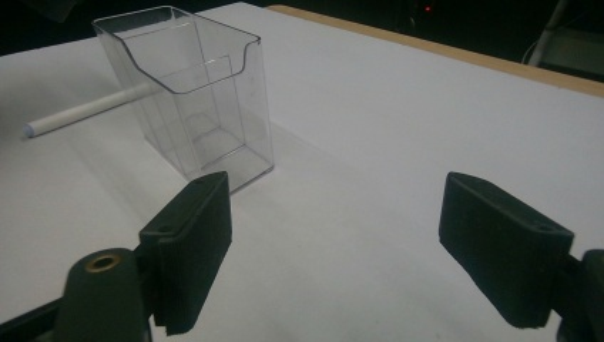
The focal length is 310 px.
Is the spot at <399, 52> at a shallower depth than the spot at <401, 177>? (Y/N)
N.
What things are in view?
clear plastic container, white marker-like stick, white table, dark gripper jaws
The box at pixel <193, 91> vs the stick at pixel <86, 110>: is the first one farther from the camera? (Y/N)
N.
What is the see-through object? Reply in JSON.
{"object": "clear plastic container"}
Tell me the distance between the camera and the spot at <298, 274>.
182 millimeters.
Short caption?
Open gripper facing a table with a container
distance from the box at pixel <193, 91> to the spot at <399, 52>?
356 millimeters.
